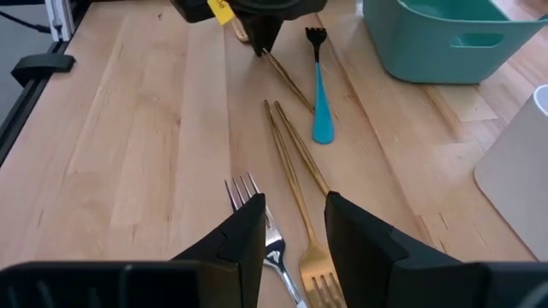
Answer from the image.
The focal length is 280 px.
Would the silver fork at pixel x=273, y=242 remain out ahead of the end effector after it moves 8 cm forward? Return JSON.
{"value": false}
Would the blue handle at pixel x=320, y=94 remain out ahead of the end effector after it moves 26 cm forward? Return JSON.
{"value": false}
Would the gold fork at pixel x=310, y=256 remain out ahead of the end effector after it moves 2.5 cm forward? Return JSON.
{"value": true}
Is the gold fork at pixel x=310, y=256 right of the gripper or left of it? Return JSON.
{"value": "right"}
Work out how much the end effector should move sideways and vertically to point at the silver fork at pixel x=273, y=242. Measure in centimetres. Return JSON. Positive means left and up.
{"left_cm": 1.0, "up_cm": -7.1}
